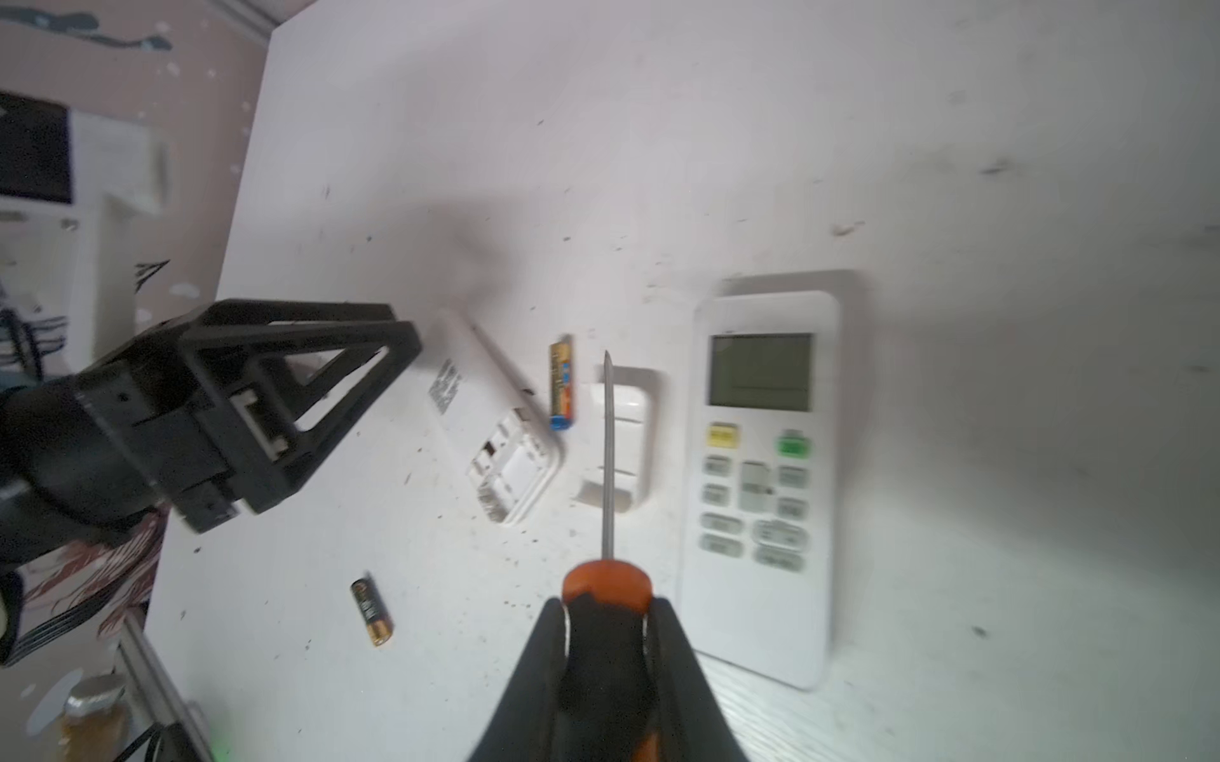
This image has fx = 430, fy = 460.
Question: Could you tell me the width of the white remote located at (764, 371) in centimeters? Just the number.
Answer: 5.3

Question: the depth at the white remote located at (764, 371) in centimeters? Just the number.
Answer: 16.3

